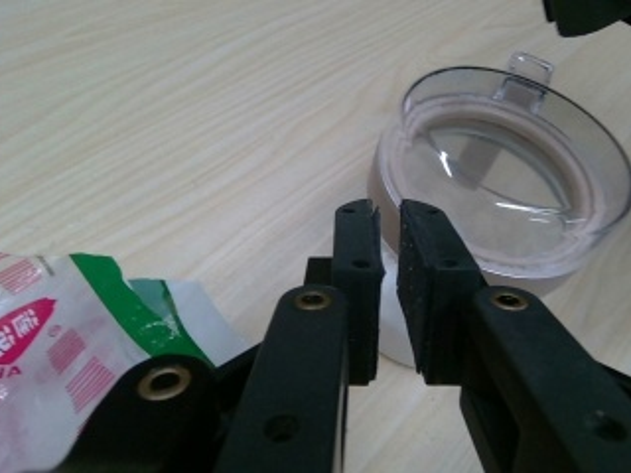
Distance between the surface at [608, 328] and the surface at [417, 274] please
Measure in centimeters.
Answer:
Straight line: 18.8 centimeters.
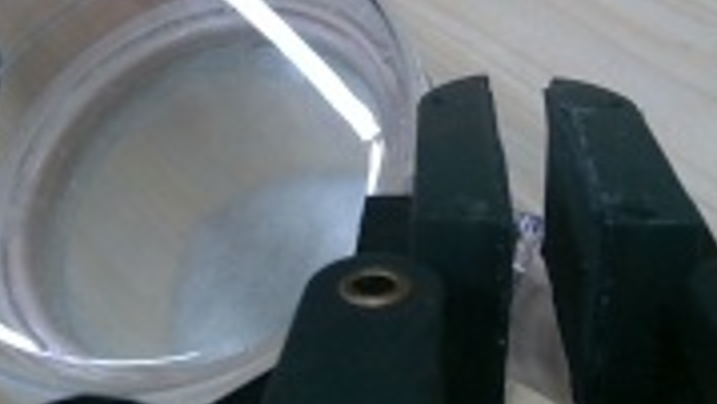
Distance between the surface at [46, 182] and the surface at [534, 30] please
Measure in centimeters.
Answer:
Straight line: 15.0 centimeters.
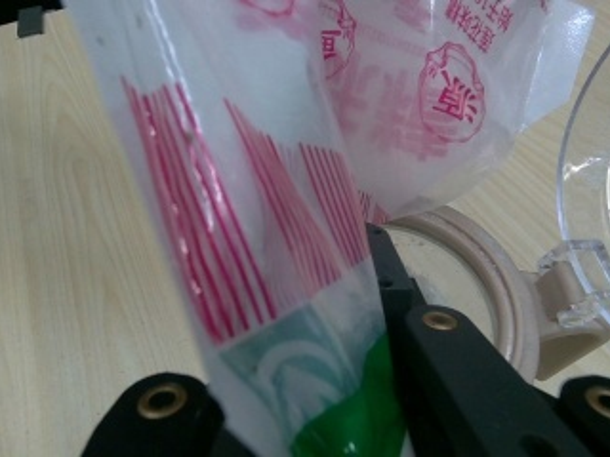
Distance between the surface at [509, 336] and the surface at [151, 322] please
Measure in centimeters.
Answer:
Straight line: 16.9 centimeters.
